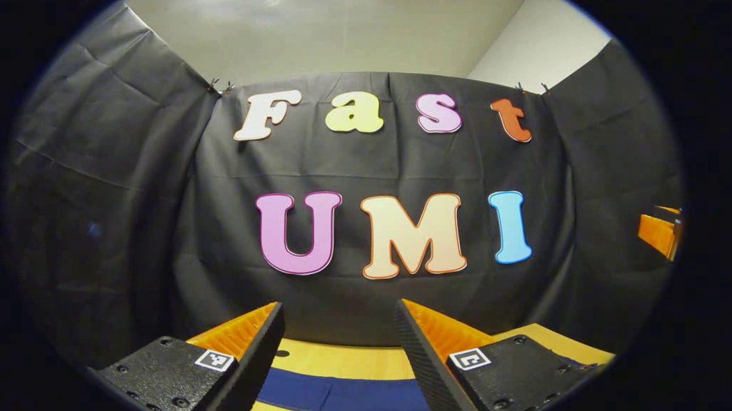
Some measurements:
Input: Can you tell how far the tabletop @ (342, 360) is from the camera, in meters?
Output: Around 0.61 meters.
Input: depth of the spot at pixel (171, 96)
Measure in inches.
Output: Maybe 21 inches.
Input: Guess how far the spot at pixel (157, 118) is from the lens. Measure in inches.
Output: Its depth is about 20 inches.
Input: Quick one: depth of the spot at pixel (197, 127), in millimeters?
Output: That's 702 millimeters.
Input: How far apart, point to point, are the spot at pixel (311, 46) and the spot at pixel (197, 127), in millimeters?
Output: 1459 millimeters or so.
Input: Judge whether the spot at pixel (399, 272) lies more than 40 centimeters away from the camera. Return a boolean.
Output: True
